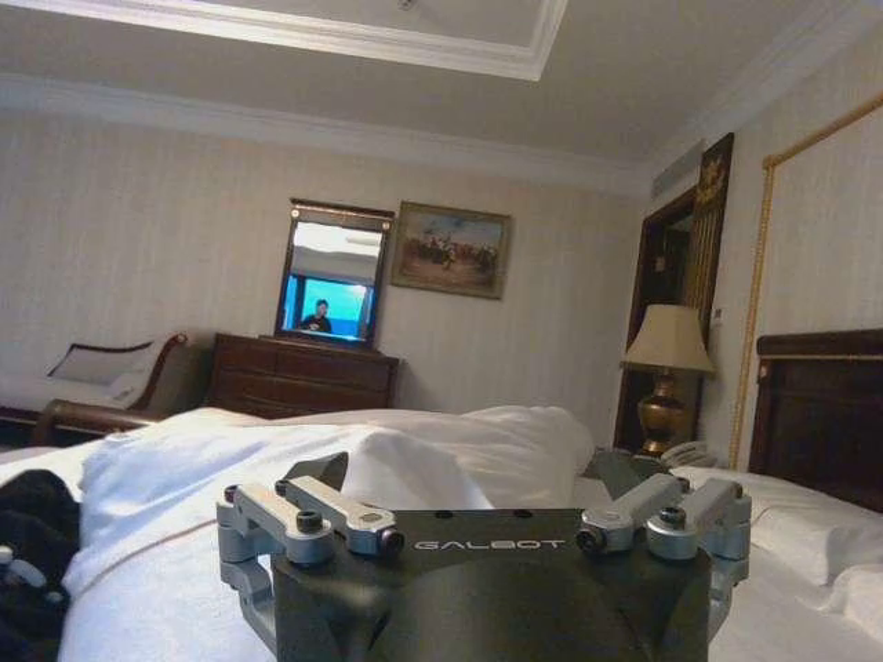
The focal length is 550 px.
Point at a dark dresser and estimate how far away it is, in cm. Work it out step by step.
Position in the image: (268, 378)
Opposite edges: (213, 371), (394, 391)
Size in pixels = sqrt((394 - 213)^2 + (391 - 371)^2) = 182 px
Actual size: about 111.5 cm
Depth = focal length * actual size / size in pixels = 550 * 111.5 / 182 = 337.0 cm
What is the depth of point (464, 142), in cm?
384.0
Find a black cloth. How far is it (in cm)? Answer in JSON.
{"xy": [37, 509], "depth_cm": 59.8}
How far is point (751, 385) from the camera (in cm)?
220.7
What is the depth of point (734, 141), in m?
2.672
